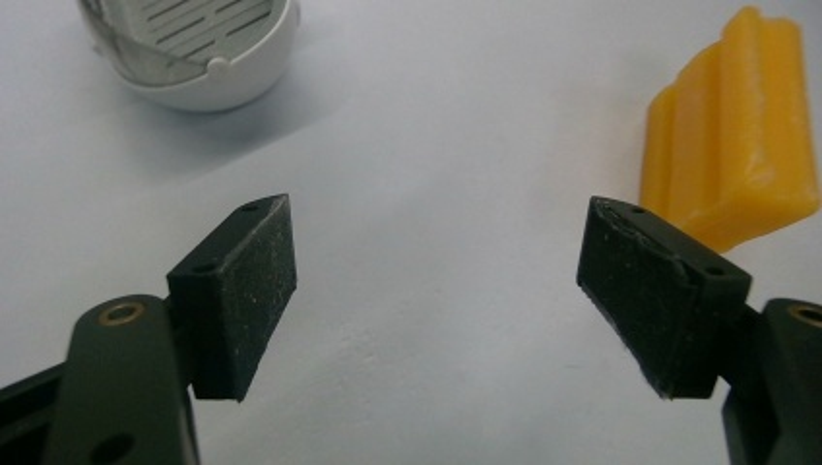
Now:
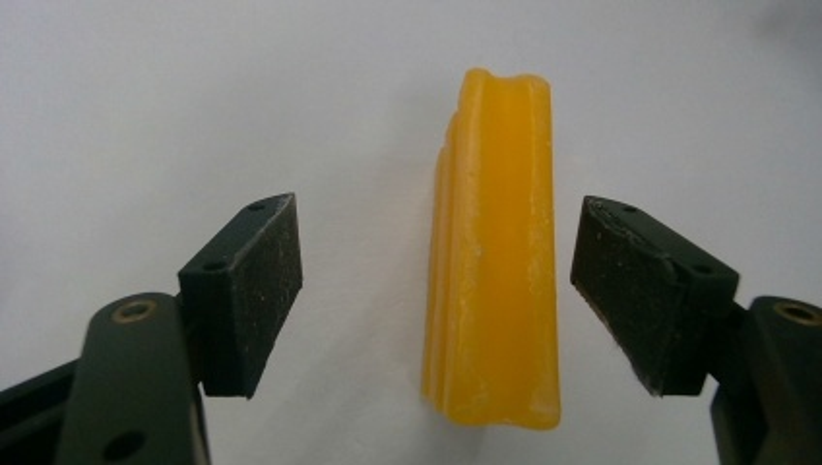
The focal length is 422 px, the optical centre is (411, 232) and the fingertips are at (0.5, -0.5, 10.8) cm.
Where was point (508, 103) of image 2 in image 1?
[774, 35]
